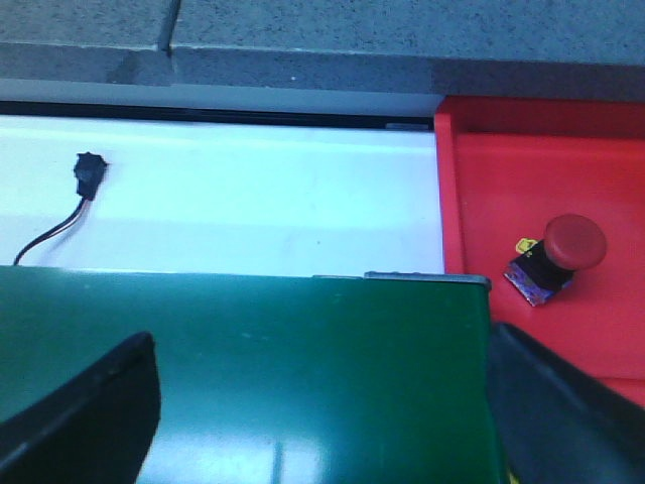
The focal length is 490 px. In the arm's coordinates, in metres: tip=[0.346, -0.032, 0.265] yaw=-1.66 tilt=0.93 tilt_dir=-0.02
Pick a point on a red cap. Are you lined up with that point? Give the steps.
Red cap: at (574, 241)
Where the gripper would land if lowered straight down: (358, 466)
Gap right in the picture ≈ 0.143 m
Gap up in the picture ≈ 0.121 m
Picture right, in the arm's axes = (cos(yaw), sin(yaw)) = (cos(-1.66), sin(-1.66)) = (-0.089, -0.996)
Picture up, in the arm's axes = (-sin(yaw), cos(yaw)) = (0.996, -0.089)
Move = gap right × picture right + gap up × picture up = 0.143 × (-0.089, -0.996) + 0.121 × (0.996, -0.089) = (0.108, -0.153) m
New position = tip + move = (0.346, -0.032) + (0.108, -0.153) = (0.454, -0.185) m
Distance to move = √(0.108² + (-0.153)²) = 0.187 m
Lined up (within 0.02 m)? 0.187 ≥ 0.02, so no
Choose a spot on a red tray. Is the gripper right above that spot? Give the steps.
Red tray: at (525, 161)
Where the gripper would land if lowered straight down: (358, 466)
Gap right in the picture ≈ 0.159 m
Gap up in the picture ≈ 0.244 m
Picture right, in the arm's axes = (cos(yaw), sin(yaw)) = (cos(-1.66), sin(-1.66)) = (-0.089, -0.996)
Picture up, in the arm's axes = (-sin(yaw), cos(yaw)) = (0.996, -0.089)
Move = gap right × picture right + gap up × picture up = 0.159 × (-0.089, -0.996) + 0.244 × (0.996, -0.089) = (0.229, -0.180) m
New position = tip + move = (0.346, -0.032) + (0.229, -0.180) = (0.575, -0.212) m
Distance to move = √(0.229² + (-0.180)²) = 0.291 m
Lined up (within 0.02 m)? 0.291 ≥ 0.02, so no
